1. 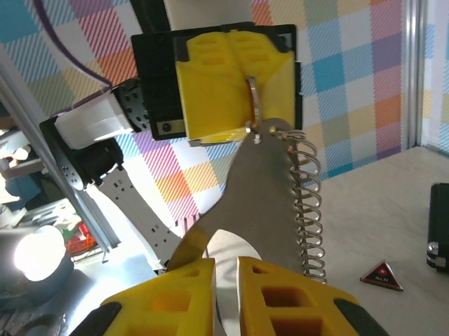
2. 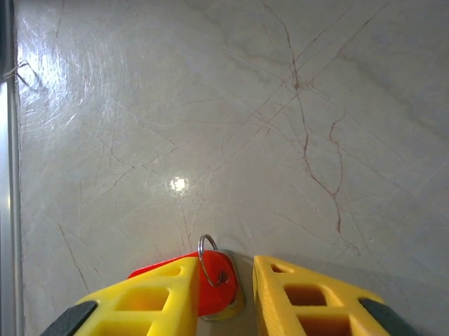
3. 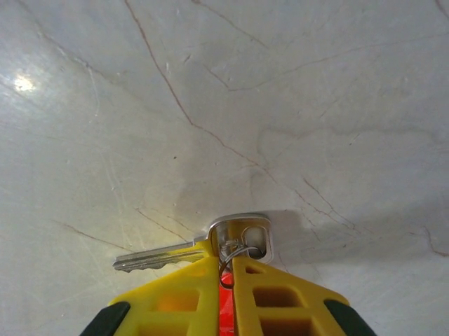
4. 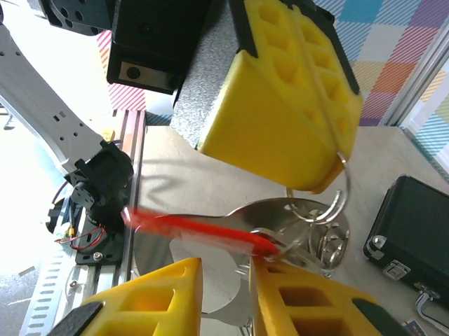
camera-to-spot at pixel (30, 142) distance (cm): 60.6
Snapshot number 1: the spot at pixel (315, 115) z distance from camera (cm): 81.1
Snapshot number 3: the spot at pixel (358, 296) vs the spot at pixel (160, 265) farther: spot at pixel (358, 296)
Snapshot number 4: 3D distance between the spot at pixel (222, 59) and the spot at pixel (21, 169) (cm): 62.2
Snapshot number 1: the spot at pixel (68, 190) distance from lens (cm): 75.0
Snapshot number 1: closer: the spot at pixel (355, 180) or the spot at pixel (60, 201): spot at pixel (355, 180)
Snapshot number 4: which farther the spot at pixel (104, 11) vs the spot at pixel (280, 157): spot at pixel (104, 11)
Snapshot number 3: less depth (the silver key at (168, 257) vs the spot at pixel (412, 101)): spot at pixel (412, 101)
